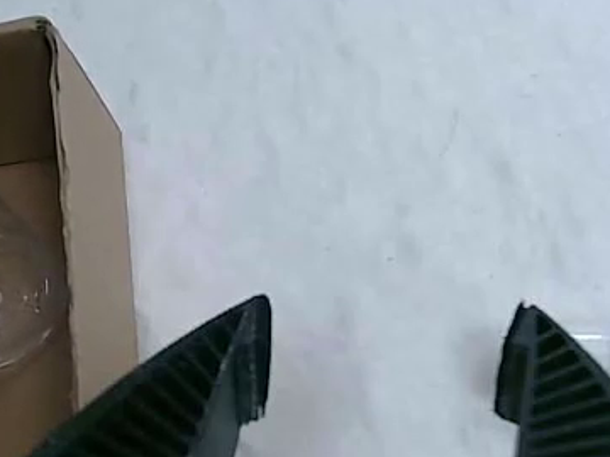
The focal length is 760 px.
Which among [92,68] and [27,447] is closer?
[27,447]

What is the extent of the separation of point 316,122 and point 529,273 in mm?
76

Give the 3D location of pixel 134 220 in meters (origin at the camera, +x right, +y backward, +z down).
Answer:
(-0.049, -0.220, -0.002)

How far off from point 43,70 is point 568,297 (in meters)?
0.145

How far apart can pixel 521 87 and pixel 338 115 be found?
5.4 cm

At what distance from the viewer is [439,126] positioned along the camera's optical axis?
22.1 cm

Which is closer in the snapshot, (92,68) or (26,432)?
(26,432)

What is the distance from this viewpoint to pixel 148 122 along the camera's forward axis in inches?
9.22

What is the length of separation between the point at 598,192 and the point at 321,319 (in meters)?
0.083

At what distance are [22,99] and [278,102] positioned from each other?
0.236 feet

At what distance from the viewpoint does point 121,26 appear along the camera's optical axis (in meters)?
0.252

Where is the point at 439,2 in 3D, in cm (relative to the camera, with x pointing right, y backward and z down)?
(4.2, -24.0, -7.1)

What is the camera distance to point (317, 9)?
0.245m

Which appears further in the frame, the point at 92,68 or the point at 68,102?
the point at 92,68

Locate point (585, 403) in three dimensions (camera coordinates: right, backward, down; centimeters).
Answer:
(3.8, -10.1, 2.4)

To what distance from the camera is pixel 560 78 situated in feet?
0.730

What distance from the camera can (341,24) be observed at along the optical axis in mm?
241

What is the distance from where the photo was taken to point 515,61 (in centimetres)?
22.7

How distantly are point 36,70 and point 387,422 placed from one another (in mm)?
123

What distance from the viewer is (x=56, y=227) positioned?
0.221 m

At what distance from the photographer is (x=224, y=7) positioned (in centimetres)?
25.0
